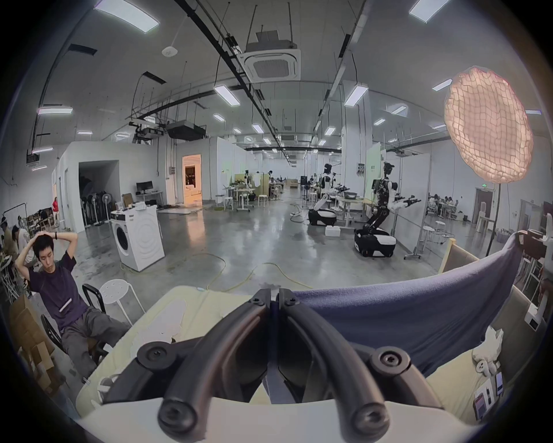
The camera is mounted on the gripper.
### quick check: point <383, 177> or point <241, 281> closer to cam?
Point <241, 281>, I think.

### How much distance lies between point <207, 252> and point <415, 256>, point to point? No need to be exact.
3.5 m

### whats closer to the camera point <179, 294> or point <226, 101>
Pretty sure it's point <179, 294>.

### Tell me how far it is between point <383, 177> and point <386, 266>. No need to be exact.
Approximately 1.4 m.

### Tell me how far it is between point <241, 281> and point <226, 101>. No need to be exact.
Somewhere around 4.4 m.

